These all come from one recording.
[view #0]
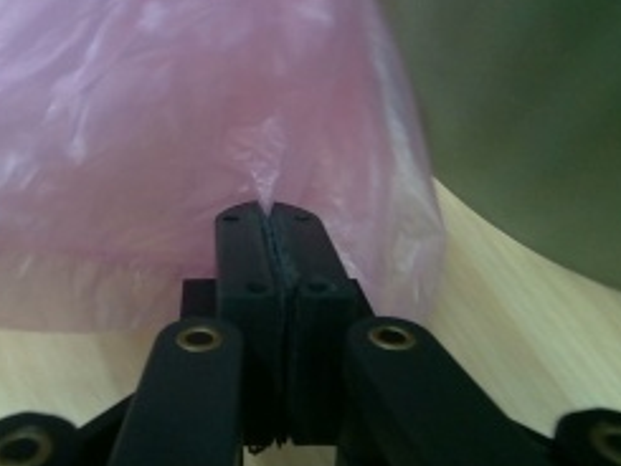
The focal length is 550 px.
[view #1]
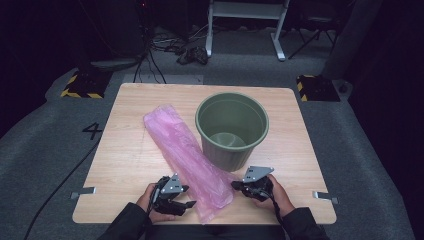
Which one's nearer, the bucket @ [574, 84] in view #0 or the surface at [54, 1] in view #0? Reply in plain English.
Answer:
The bucket @ [574, 84] in view #0, I think.
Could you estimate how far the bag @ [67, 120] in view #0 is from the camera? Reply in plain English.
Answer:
10.5 cm, roughly.
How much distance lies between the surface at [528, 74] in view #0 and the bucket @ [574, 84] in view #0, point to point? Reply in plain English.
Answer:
It comes to 0.8 cm.
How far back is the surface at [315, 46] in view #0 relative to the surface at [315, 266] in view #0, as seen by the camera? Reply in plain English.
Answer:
Just about 4.9 cm.
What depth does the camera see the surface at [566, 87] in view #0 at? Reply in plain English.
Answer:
Close to 9.7 cm.
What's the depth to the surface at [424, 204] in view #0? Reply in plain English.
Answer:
I'd estimate 10.7 cm.
